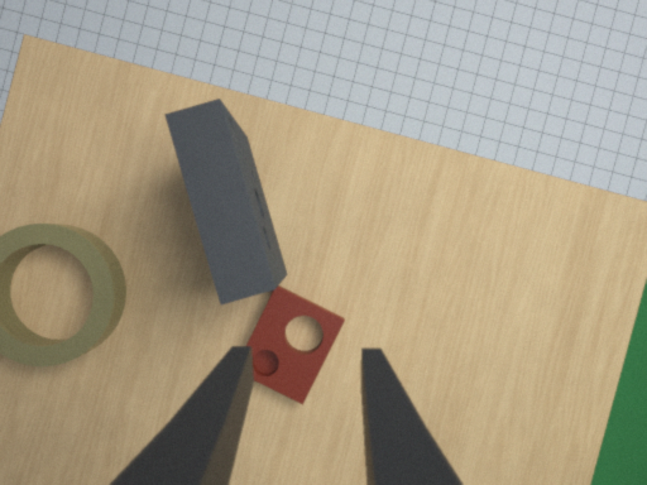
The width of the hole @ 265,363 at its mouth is 2 centimetres.
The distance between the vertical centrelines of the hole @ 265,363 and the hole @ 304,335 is 4 centimetres.
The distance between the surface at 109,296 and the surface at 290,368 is 15 centimetres.
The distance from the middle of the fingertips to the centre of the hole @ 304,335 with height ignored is 3 centimetres.
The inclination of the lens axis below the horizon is 89°.
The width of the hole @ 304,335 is 3 centimetres.
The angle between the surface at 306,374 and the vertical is 90°.
